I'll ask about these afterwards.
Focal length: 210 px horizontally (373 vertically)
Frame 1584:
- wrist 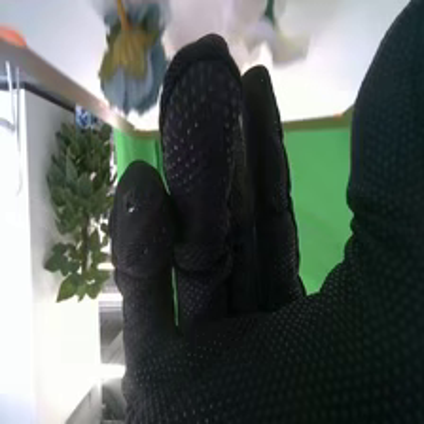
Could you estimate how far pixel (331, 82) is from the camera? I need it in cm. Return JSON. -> {"answer_cm": 20.9}
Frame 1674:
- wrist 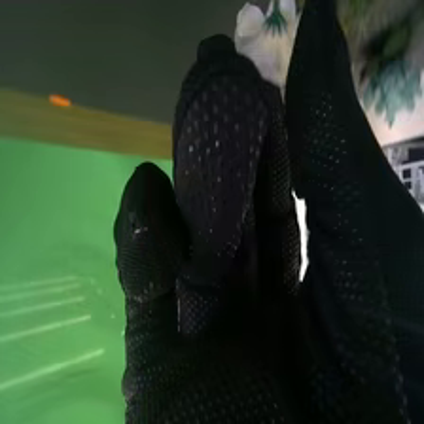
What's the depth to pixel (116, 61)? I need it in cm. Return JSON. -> {"answer_cm": 19.1}
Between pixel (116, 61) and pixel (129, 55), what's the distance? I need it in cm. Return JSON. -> {"answer_cm": 1.3}
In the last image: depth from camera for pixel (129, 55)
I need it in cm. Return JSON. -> {"answer_cm": 18.9}
